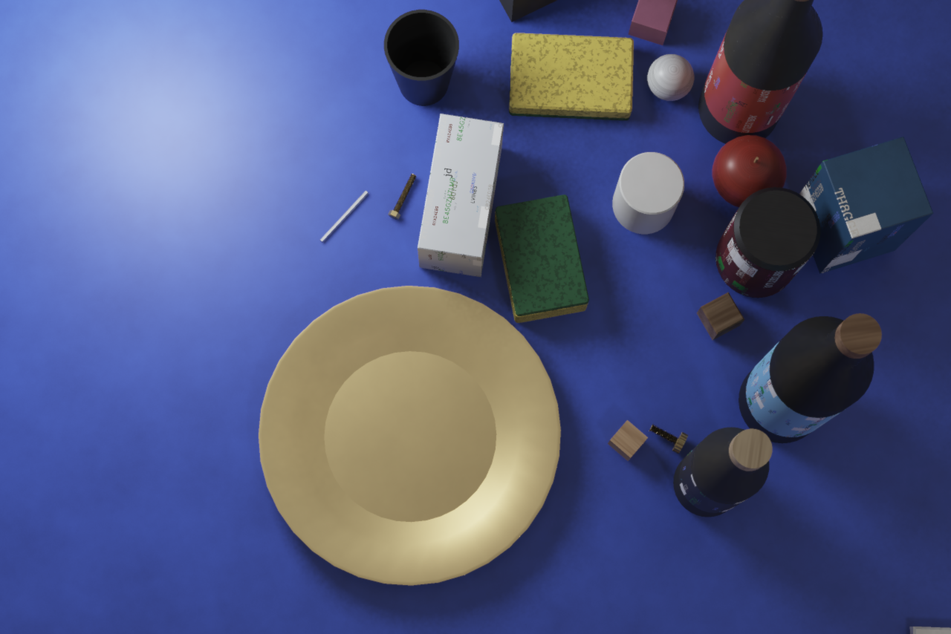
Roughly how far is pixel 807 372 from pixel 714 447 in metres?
0.098

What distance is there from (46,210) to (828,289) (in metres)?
0.718

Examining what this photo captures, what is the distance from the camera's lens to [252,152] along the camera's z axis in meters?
1.523

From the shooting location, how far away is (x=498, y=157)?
147.2 cm

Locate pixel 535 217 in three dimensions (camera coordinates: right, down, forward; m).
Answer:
(0.054, -0.089, 1.475)

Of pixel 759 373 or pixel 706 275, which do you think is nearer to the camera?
pixel 759 373

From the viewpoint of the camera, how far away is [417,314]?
147.7cm

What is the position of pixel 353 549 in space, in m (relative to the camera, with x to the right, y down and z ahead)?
(-0.106, 0.202, 1.430)

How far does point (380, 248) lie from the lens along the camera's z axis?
4.936ft

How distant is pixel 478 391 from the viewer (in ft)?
4.833

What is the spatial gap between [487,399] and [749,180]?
30.3cm

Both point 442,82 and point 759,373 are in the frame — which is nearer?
point 759,373

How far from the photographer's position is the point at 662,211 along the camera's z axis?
144.3cm

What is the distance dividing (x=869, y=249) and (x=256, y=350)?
55.4 centimetres

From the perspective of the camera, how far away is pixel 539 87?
4.961ft

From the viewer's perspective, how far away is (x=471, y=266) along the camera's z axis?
1.467m
